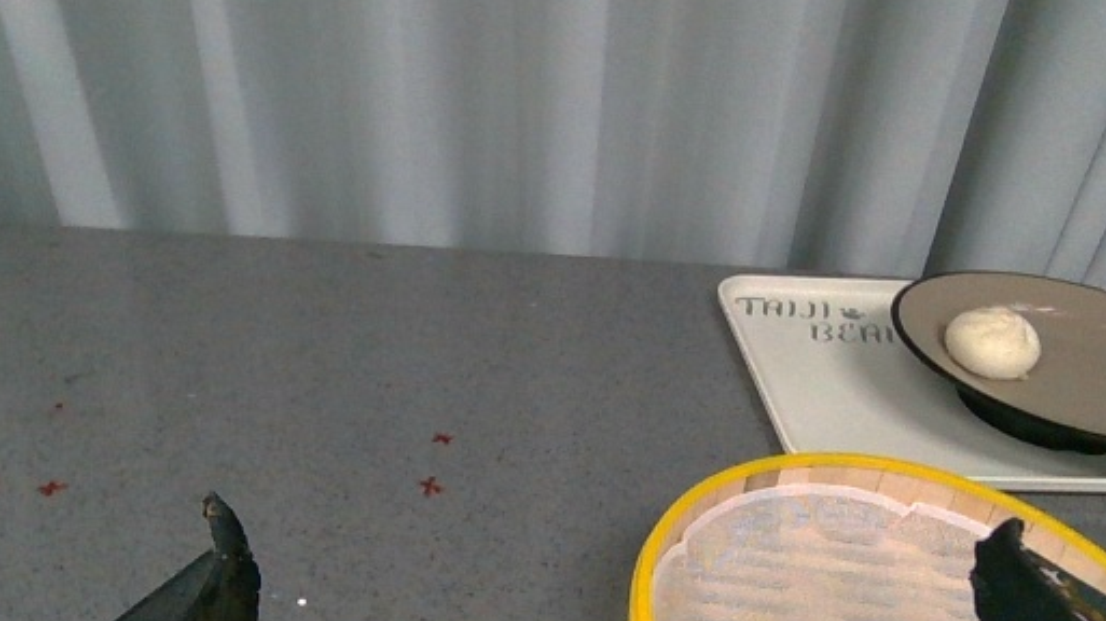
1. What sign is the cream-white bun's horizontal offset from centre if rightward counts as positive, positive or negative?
Positive.
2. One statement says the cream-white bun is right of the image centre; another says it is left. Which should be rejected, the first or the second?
The second.
